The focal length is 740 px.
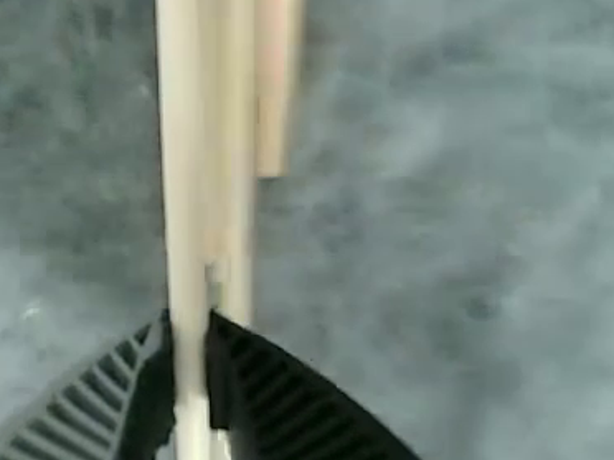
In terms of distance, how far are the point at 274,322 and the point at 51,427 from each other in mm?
53

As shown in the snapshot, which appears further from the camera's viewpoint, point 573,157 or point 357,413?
point 573,157

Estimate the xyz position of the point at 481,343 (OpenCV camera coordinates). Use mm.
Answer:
(33, 21, 143)

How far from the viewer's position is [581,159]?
0.425ft

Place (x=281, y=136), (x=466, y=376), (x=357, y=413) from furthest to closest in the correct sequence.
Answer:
(x=466, y=376) > (x=281, y=136) > (x=357, y=413)

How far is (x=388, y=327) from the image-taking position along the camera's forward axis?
0.14 meters

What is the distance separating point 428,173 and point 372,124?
0.01 metres

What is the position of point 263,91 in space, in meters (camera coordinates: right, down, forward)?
(-0.007, -0.022, 0.119)

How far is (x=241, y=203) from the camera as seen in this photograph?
0.12 meters

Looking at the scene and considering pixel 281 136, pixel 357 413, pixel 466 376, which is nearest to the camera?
pixel 357 413

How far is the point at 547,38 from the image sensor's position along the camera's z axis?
121 millimetres

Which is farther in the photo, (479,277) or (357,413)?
(479,277)

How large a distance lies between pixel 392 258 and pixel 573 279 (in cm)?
3.3

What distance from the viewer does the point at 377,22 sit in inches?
4.64

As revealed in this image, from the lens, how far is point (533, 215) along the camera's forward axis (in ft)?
0.44

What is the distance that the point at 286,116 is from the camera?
0.401 ft

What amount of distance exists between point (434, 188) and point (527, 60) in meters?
0.03

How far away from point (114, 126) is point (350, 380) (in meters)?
0.07

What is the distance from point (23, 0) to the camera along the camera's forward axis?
112 millimetres

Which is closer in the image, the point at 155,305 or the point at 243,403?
the point at 243,403

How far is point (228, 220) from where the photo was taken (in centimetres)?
12.5

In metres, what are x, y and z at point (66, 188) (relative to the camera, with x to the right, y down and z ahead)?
(-0.041, -0.007, 0.125)

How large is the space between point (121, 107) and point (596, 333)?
96 millimetres
